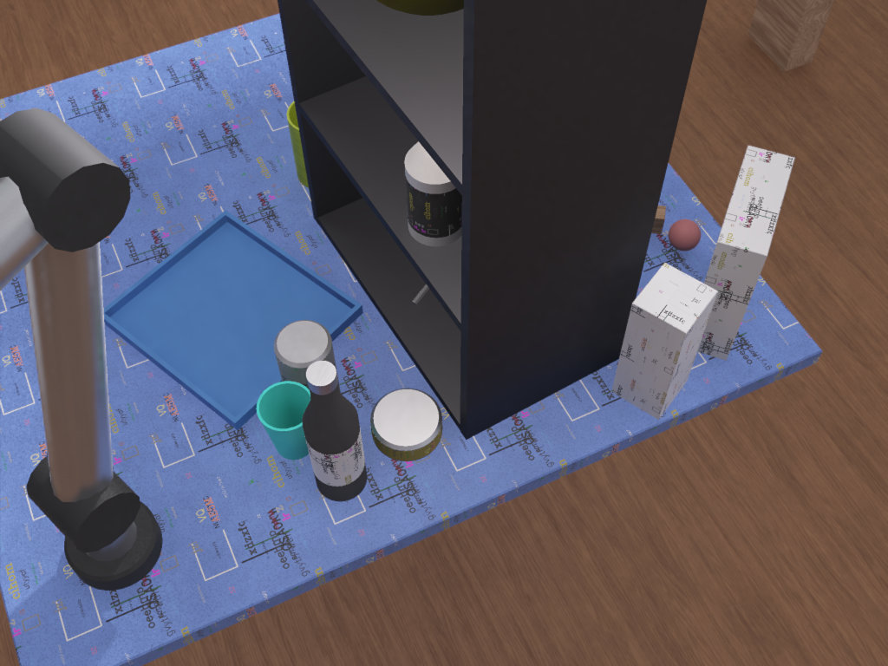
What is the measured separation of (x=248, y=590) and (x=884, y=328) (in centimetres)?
154.0

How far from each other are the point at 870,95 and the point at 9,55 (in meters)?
2.132

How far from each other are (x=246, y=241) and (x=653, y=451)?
0.953 m

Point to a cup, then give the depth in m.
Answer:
(285, 414), 1.256 m

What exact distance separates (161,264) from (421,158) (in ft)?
1.630

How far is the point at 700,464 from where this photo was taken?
6.590 feet

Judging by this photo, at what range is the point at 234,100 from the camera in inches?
63.09

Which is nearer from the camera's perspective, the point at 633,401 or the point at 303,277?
the point at 633,401

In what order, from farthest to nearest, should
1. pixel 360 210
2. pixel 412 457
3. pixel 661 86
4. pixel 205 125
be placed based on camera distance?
pixel 205 125 → pixel 360 210 → pixel 412 457 → pixel 661 86

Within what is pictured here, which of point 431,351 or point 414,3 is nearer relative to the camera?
point 414,3

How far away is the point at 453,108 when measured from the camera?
971mm

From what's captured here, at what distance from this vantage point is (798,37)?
2.527 metres

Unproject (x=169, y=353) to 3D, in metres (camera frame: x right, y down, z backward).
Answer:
(-0.347, 0.026, -1.341)

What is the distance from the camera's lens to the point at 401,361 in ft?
4.380

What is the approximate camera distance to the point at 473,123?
0.841m

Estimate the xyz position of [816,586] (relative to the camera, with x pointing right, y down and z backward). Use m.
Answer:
(0.657, 0.448, -1.871)

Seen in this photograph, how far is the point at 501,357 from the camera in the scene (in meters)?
1.162

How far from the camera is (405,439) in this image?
1232 mm

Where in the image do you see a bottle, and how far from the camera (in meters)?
(431, 200), 1.089 meters
